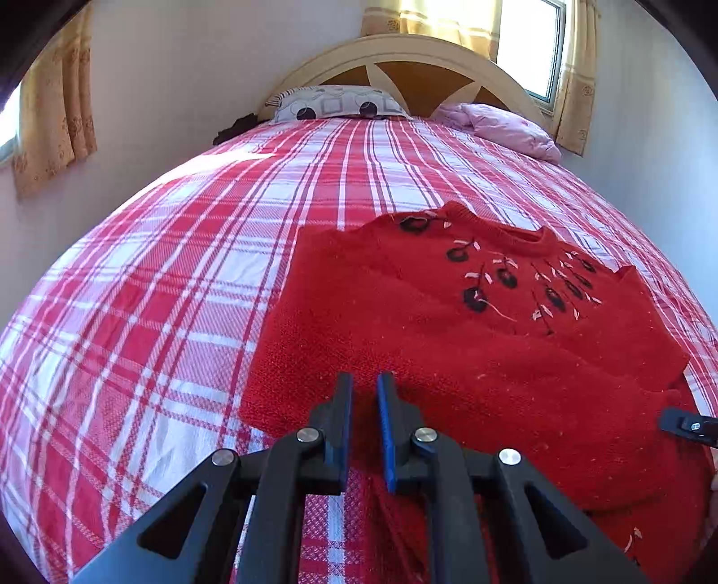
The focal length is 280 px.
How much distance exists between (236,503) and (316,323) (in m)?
0.10

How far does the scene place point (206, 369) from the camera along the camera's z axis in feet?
0.47

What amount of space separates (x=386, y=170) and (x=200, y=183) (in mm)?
305

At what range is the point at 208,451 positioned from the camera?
0.361 ft

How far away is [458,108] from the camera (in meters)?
1.02

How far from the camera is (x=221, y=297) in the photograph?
0.619 ft

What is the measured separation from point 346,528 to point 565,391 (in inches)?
5.74

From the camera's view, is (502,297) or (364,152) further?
(364,152)

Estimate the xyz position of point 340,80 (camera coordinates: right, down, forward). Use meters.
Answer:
(-0.120, -1.279, 1.153)

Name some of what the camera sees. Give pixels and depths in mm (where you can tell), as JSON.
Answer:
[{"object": "red-and-white plaid bedspread", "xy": [180, 279], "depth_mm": 198}, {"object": "headboard", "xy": [404, 59]}, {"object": "red knitted sweater", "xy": [449, 342], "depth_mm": 158}]

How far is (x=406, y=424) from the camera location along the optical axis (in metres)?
0.08

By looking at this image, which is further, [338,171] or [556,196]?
[556,196]

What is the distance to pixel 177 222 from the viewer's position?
0.26 metres

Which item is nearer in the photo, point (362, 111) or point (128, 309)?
point (128, 309)

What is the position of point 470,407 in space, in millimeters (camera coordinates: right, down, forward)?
(54, 49, 123)

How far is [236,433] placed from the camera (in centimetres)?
12.0

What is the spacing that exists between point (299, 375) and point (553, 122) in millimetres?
1955

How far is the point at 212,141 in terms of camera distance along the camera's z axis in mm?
1366
